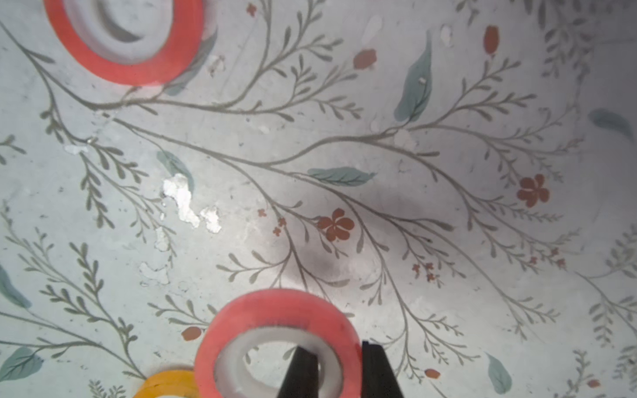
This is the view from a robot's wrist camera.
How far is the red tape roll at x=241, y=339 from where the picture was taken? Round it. It's 9 centimeters away.
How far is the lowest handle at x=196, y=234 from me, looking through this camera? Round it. I can't spot any lowest handle.
